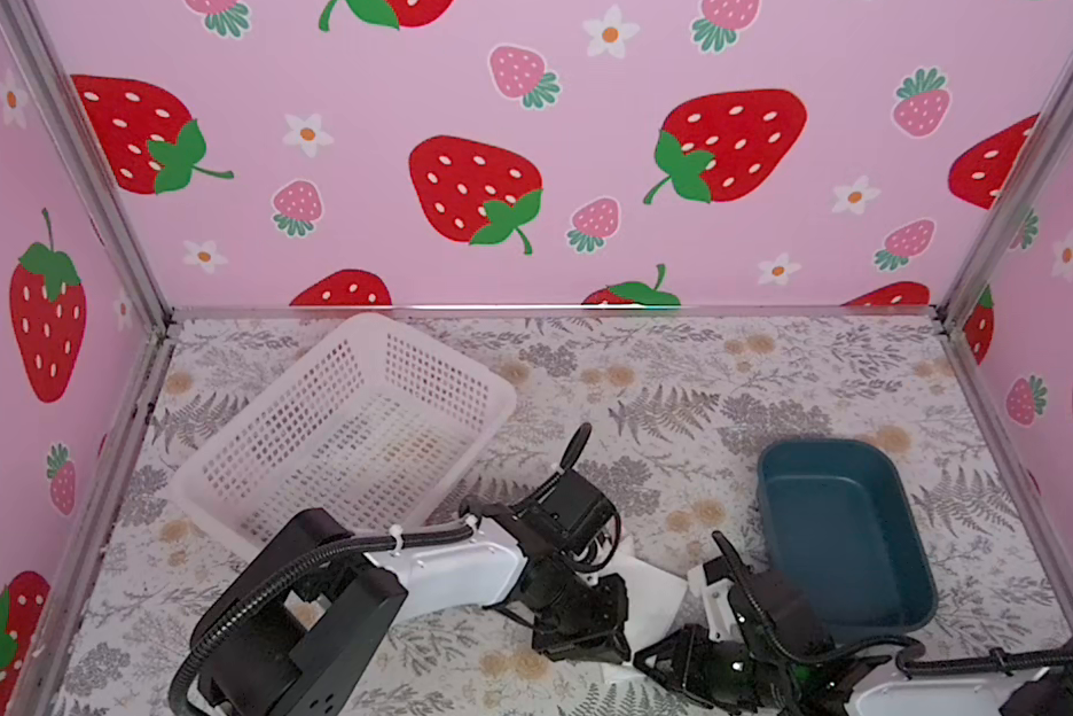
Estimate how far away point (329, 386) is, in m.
1.080
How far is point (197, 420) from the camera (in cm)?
112.0
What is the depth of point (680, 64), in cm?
99.1
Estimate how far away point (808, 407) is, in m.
1.138
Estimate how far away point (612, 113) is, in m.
1.035
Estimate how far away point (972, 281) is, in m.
1.221
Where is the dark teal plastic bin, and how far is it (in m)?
(839, 519), 1.010 m
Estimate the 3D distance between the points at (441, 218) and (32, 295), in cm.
51.3
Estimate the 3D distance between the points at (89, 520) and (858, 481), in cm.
97.0
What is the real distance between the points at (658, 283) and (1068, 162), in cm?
53.2
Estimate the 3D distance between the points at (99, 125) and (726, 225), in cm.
82.5
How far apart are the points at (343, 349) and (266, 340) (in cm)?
18.9
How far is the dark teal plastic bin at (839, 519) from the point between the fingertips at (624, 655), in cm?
32.5
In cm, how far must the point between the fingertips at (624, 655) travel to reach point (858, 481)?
37.7
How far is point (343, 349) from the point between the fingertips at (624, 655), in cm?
51.7
